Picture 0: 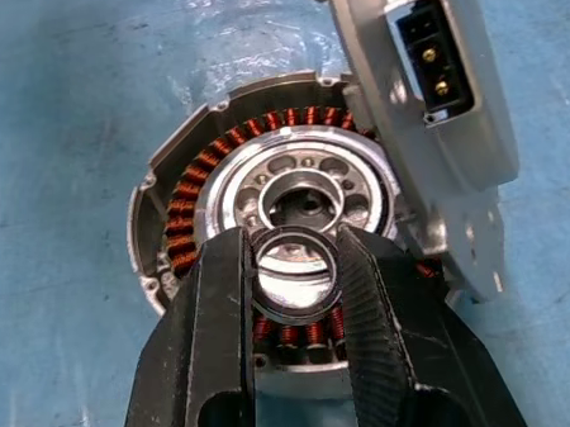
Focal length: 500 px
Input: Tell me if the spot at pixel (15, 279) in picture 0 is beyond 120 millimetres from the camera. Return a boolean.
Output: True
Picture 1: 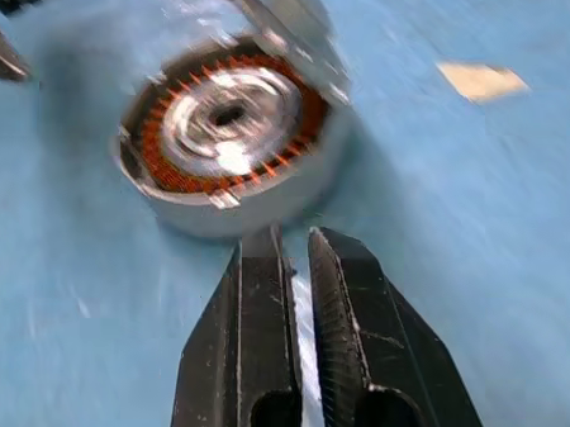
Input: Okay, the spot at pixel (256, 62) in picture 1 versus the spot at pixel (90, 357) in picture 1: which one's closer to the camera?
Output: The spot at pixel (90, 357) in picture 1
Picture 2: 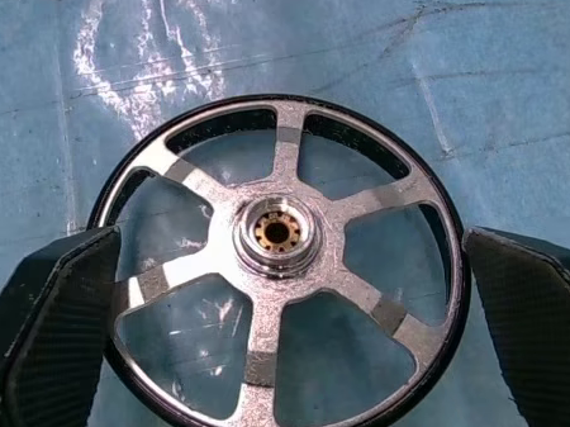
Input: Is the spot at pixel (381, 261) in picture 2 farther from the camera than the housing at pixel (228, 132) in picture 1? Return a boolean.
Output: False
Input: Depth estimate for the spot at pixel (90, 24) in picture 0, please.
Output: Roughly 240 millimetres
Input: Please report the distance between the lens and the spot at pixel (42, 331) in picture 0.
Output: Roughly 148 millimetres
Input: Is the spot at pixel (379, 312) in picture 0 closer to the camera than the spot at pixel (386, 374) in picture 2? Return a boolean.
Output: True
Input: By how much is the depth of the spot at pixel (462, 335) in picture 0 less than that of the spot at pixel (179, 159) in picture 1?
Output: 122 millimetres
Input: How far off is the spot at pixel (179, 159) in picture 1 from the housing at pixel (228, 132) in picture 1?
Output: Roughly 22 millimetres
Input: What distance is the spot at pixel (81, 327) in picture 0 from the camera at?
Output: Roughly 147 millimetres
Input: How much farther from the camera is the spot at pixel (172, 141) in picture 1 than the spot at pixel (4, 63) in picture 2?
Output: 62 millimetres
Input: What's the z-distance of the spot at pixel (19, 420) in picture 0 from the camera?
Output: Roughly 134 millimetres
